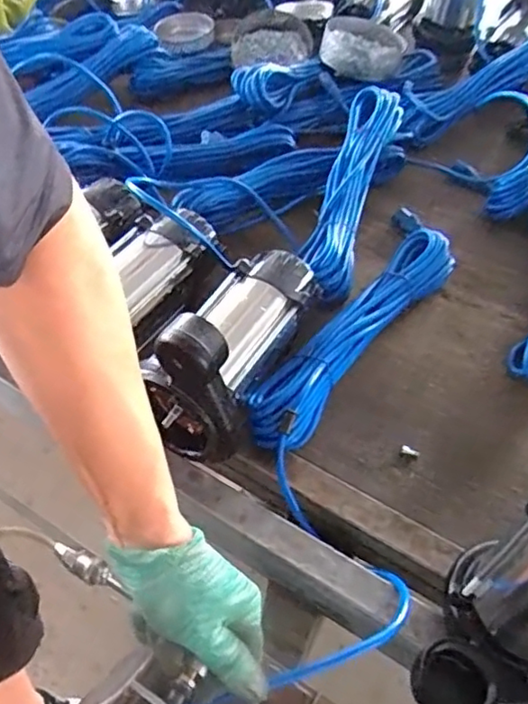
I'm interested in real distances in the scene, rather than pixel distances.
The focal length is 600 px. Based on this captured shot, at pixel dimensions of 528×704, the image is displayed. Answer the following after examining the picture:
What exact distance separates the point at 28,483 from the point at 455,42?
1359 mm

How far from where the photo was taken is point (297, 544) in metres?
0.537

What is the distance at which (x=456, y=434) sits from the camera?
643mm

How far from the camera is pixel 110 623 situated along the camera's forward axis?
3.950 ft

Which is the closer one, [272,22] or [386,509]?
[386,509]

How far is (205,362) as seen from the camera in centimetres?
48.2

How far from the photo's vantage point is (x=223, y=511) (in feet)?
1.789

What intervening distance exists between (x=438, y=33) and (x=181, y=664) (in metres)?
1.193

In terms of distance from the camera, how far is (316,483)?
581mm

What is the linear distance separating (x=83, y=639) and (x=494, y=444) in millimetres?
947

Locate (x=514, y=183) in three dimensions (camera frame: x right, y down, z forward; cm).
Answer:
(34.2, -23.1, 87.9)

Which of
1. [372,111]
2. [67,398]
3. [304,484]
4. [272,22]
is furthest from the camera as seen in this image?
[272,22]

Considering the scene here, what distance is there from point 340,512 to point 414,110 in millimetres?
707

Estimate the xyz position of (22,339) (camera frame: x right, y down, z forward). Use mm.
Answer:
(-153, -7, 364)

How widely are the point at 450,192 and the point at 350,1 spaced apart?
1.854ft

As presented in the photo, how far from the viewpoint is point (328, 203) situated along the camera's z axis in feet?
2.599

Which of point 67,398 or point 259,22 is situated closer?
point 67,398

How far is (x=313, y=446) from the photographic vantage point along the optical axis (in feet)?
2.005

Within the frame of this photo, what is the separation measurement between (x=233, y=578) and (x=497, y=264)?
612 mm

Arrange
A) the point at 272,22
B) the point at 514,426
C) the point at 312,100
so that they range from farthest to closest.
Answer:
the point at 272,22 > the point at 312,100 > the point at 514,426

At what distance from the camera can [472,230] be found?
2.933 feet

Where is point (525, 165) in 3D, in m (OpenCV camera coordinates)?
(0.357, -0.255, 0.878)

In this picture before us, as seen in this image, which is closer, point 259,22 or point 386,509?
point 386,509
